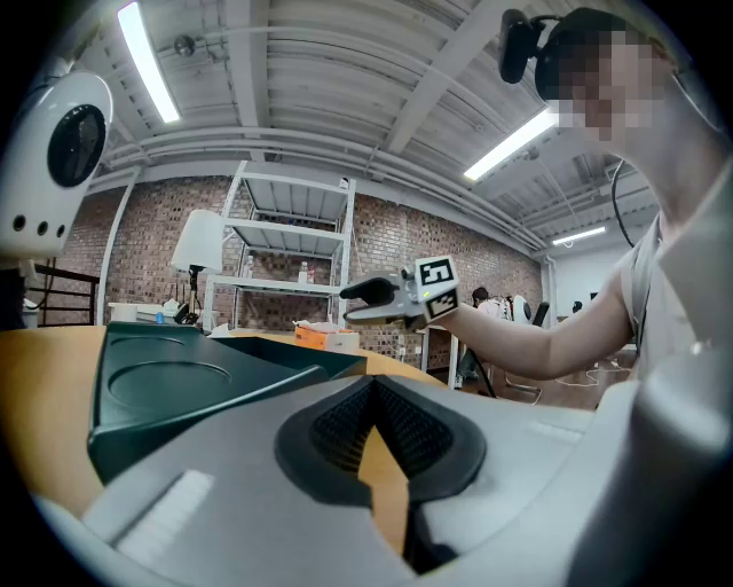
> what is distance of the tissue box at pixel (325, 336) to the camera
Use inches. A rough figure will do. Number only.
20
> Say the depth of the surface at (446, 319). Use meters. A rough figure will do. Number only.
0.28
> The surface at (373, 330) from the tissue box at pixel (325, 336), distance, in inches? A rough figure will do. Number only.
63
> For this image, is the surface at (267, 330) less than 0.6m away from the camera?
No
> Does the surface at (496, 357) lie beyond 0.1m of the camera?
Yes
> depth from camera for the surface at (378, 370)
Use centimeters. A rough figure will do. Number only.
43
